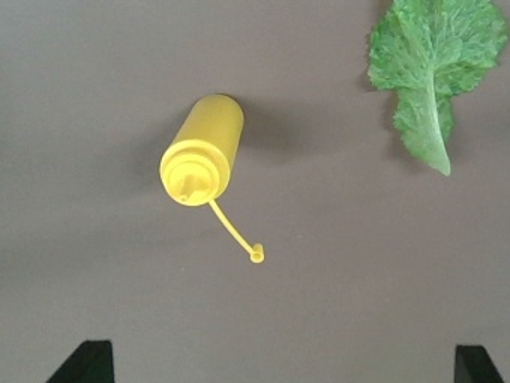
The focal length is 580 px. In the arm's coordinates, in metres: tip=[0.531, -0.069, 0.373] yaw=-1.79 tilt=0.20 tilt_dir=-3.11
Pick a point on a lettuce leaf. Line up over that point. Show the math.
Lettuce leaf: at (441, 35)
Where the gripper would land: (289, 85)
Error right in the picture ≈ 0.131 m
Error up in the picture ≈ 0.045 m
Picture right, in the arm's axes = (cos(yaw), sin(yaw)) = (cos(-1.79), sin(-1.79)) = (-0.217, -0.976)
Picture up, in the arm's axes = (-sin(yaw), cos(yaw)) = (0.976, -0.217)
Move = error right × picture right + error up × picture up = 0.131 × (-0.217, -0.976) + 0.045 × (0.976, -0.217) = (0.015, -0.138) m
Target = tip + move = (0.531, -0.069) + (0.015, -0.138) = (0.546, -0.207) m
Distance to move = √(0.015² + (-0.138)²) = 0.139 m
Lined up to begin with (within 0.02 m)? 0.139 ≥ 0.02, so no
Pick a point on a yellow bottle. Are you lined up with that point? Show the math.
Yellow bottle: at (198, 158)
Where the gripper would land: (289, 85)
Error right in the picture ≈ -0.061 m
Error up in the picture ≈ -0.018 m
Picture right, in the arm's axes = (cos(yaw), sin(yaw)) = (cos(-1.79), sin(-1.79)) = (-0.217, -0.976)
Picture up, in the arm's axes = (-sin(yaw), cos(yaw)) = (0.976, -0.217)
Move = error right × picture right + error up × picture up = -0.061 × (-0.217, -0.976) + (-0.018) × (0.976, -0.217) = (-0.004, 0.063) m
Target = tip + move = (0.531, -0.069) + (-0.004, 0.063) = (0.527, -0.006) m
Distance to move = √((-0.004)² + 0.063²) = 0.063 m
Lined up (within 0.02 m)? 0.063 ≥ 0.02, so no
